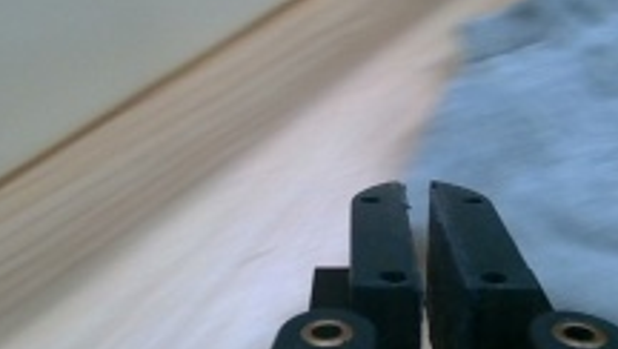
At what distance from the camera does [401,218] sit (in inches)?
3.72

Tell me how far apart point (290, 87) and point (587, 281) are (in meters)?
0.11

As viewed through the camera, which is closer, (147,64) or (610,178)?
(610,178)

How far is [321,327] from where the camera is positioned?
0.07 m

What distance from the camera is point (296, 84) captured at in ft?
0.68

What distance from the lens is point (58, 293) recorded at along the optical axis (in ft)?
0.51

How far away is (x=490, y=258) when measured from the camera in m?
0.08

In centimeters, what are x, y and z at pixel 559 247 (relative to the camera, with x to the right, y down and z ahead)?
(6.3, 1.8, 15.1)

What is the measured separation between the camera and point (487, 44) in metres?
0.20

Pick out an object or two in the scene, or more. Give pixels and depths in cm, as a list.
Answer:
- sock [593,173]: 16.3 cm

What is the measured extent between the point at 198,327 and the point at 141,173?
0.175 feet

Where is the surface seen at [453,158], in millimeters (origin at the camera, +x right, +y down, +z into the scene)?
(41, -4, 173)

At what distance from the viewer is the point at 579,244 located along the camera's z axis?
0.495 ft

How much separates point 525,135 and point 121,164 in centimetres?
11.5

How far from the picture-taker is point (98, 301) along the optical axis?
6.03 inches

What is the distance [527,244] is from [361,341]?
99 millimetres

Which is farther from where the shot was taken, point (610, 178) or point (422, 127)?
point (422, 127)

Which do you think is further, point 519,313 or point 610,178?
point 610,178
